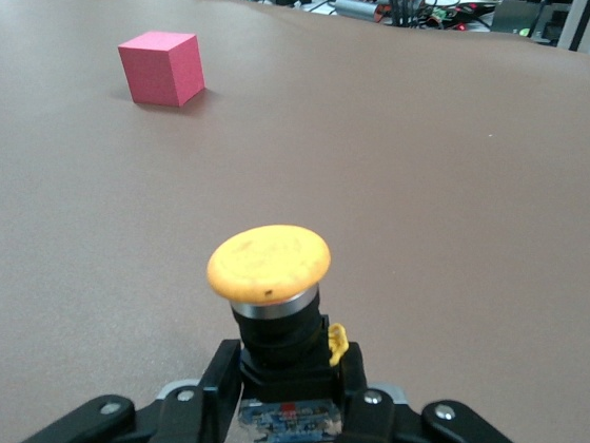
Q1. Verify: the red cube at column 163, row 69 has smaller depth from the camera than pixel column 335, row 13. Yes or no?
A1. Yes.

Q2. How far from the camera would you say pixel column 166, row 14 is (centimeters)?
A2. 78.5 cm.

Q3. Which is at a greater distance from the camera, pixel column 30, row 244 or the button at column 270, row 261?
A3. Pixel column 30, row 244.

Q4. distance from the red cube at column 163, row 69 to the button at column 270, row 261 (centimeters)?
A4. 36.2 cm.

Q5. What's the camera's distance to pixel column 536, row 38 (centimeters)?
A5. 61.2 cm.

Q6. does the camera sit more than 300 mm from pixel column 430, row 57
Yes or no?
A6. Yes.

